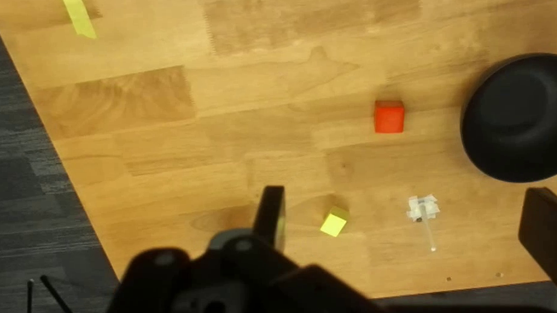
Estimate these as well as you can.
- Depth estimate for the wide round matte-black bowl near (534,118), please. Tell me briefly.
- About 57.4 cm.
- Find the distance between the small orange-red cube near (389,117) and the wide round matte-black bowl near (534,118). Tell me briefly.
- ~20.2 cm
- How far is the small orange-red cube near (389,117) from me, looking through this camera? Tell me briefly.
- Somewhere near 57.1 cm.
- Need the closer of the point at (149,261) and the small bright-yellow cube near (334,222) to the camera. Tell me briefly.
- The point at (149,261), by the look of it.
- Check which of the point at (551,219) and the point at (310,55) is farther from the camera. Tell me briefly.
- the point at (310,55)
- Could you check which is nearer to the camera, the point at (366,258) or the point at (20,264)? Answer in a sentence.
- The point at (366,258) is closer to the camera.
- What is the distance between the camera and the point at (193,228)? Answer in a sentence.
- I'd say 73.5 cm.
